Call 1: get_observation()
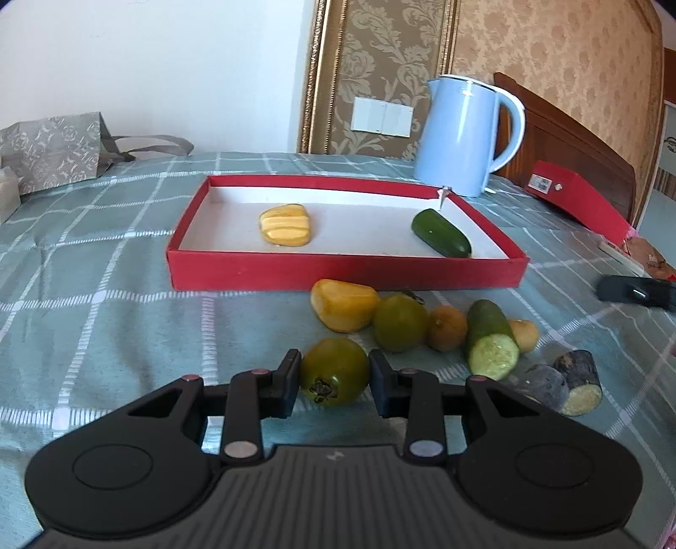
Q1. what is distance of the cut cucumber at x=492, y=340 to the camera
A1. 16.8 cm.

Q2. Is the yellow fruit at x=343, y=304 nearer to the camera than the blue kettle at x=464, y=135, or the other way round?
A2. The yellow fruit.

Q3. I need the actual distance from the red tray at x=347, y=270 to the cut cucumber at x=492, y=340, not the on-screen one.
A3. 11.0 cm.

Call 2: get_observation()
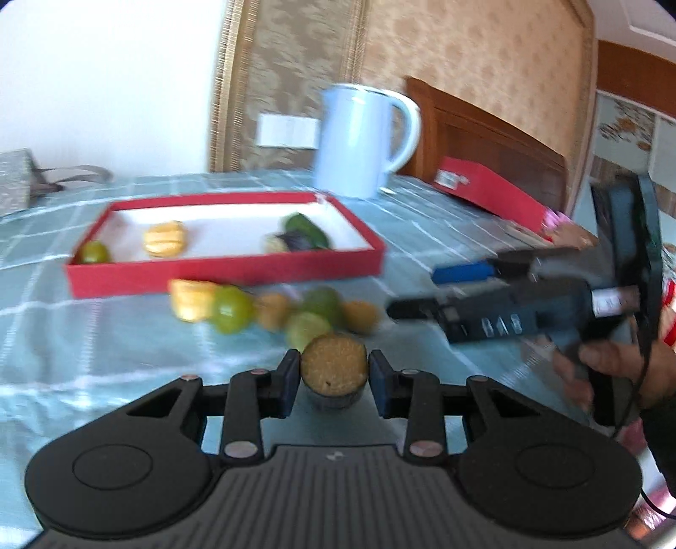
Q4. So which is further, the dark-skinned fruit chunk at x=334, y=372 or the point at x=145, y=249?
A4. The point at x=145, y=249.

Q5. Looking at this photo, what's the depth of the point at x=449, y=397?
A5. 9.0 cm.

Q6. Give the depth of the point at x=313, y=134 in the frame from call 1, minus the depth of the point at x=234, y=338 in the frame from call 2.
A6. 48.1 cm.

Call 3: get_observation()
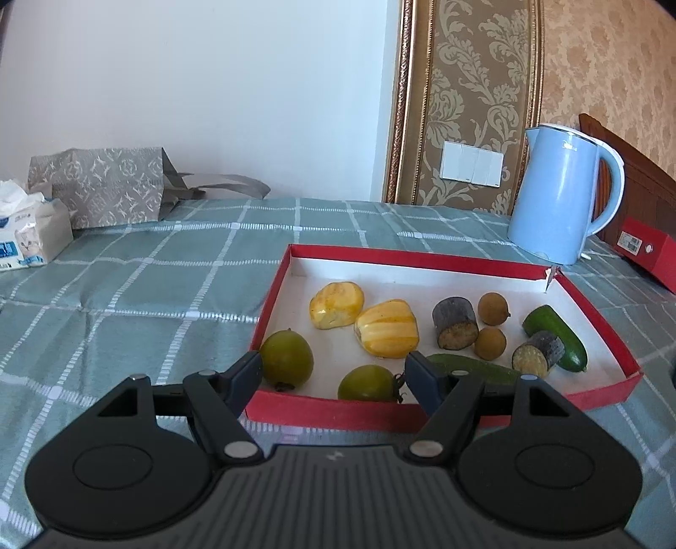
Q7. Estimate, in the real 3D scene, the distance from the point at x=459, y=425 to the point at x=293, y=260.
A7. 26.5 cm.

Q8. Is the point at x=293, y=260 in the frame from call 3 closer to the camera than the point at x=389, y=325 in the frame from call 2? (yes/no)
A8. No.

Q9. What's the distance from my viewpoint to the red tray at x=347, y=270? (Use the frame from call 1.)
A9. 22.5 cm.

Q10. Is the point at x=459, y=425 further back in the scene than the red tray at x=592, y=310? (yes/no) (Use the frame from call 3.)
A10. No.

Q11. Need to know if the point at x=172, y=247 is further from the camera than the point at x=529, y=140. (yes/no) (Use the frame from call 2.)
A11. No.

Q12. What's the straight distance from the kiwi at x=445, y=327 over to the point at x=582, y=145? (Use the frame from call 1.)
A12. 152.2 cm.

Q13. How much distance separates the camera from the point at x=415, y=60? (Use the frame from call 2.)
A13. 90.5 cm.

